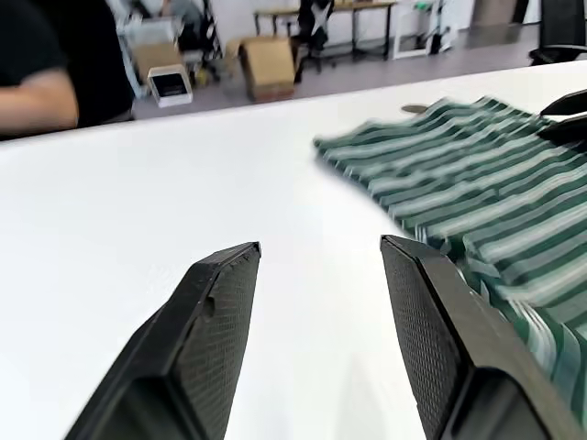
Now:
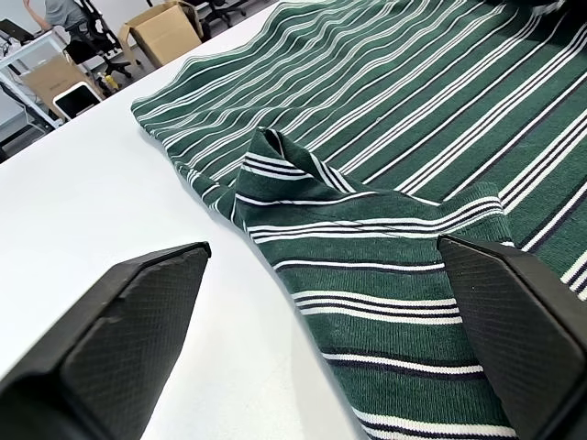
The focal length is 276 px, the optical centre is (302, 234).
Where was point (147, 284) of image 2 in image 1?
on the gripper
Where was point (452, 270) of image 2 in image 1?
on the gripper
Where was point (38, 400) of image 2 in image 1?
on the gripper
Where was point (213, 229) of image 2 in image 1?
hidden
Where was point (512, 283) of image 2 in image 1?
on the gripper
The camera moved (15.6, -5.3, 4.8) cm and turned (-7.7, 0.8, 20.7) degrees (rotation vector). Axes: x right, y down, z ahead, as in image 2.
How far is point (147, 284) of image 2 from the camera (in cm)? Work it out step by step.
In image 1: it moves with the camera, so can't triangulate
Estimated depth ~ 6.6 cm
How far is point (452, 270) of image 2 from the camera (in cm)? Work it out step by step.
In image 1: it moves with the camera, so can't triangulate
Estimated depth ~ 9.0 cm
